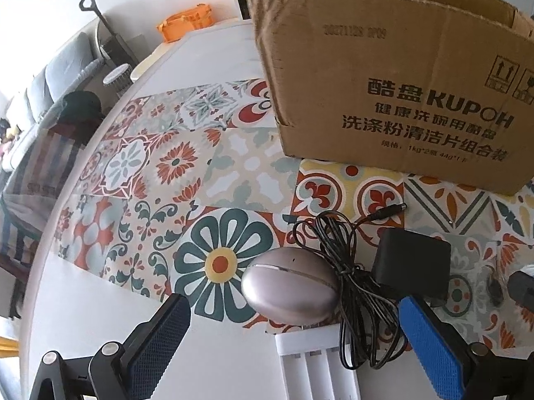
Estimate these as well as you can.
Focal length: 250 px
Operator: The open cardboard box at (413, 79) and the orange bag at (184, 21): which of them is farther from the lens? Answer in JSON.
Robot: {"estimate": "orange bag"}
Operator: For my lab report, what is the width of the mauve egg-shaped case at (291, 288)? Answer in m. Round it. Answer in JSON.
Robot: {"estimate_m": 0.06}
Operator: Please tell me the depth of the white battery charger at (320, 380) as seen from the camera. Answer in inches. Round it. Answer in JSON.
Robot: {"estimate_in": 6}
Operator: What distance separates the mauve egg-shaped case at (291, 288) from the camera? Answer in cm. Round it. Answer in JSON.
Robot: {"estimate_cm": 15}
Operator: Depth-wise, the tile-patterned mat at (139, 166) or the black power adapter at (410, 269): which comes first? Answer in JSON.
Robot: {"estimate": "black power adapter"}
